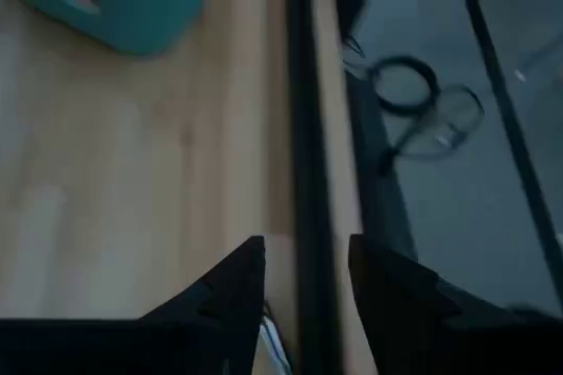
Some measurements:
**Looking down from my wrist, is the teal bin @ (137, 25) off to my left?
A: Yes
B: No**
A

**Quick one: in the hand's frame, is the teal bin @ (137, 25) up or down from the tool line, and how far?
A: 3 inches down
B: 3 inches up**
B

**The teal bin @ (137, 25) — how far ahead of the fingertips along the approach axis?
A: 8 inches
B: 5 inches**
B

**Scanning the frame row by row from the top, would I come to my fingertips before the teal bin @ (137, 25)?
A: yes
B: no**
B

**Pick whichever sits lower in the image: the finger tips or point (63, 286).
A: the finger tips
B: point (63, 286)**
B

